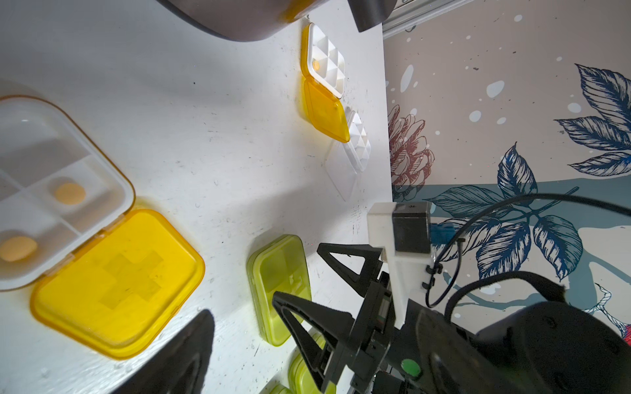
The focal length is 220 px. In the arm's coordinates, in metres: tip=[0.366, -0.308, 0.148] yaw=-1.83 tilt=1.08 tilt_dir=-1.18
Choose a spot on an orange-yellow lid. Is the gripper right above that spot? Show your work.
Orange-yellow lid: pixel (117, 293)
Where the gripper would land: (174, 273)
Offset right in the image ≈ -0.033 m
Offset up in the image ≈ -0.005 m
Image right, in the arm's axes = (cos(yaw), sin(yaw)) = (cos(-1.83), sin(-1.83)) = (-0.256, -0.967)
Image up, in the arm's axes = (-sin(yaw), cos(yaw)) = (0.967, -0.256)
Move = offset right · image right + offset up · image up = -0.033 · (-0.256, -0.967) + (-0.005) · (0.967, -0.256) = (0.004, 0.033) m
Goal = tip + move = (0.366, -0.308) + (0.004, 0.033) = (0.370, -0.275) m
Distance to move = √(0.004² + 0.033²) = 0.033 m
Lined up (within 0.02 m)? 0.033 ≥ 0.02, so no
